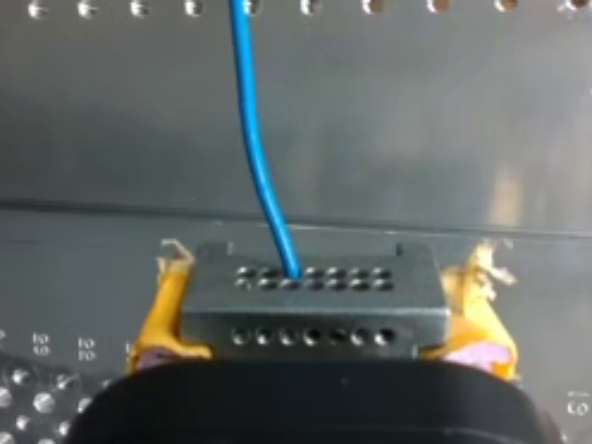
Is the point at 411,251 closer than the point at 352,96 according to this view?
Yes

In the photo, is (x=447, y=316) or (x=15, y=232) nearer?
(x=447, y=316)

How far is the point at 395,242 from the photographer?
237mm

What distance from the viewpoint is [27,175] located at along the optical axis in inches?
10.68

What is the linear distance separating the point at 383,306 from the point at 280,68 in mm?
140

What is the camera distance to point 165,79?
24.9 centimetres

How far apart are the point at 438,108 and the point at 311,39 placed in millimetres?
47

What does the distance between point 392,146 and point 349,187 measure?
20mm

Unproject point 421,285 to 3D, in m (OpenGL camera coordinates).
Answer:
(0.021, -0.011, -0.119)

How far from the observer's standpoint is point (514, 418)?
0.260ft

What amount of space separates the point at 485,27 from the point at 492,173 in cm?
4.4

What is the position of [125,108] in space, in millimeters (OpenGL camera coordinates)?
(-60, 40, -255)

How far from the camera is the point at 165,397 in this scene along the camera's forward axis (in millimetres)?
82

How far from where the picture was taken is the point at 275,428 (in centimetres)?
7.7

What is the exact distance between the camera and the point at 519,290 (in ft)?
0.749

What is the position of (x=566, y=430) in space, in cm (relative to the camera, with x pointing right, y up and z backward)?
(8.9, -6.9, -23.2)

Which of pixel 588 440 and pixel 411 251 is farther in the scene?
pixel 588 440

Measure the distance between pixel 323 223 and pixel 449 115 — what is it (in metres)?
0.055

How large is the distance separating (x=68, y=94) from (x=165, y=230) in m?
0.060

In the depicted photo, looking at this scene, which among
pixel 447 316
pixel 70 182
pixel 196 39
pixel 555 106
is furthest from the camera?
pixel 70 182

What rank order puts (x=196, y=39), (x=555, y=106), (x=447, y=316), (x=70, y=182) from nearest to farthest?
(x=447, y=316)
(x=555, y=106)
(x=196, y=39)
(x=70, y=182)

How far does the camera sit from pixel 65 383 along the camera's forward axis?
285 millimetres

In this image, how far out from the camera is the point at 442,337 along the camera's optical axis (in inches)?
4.50
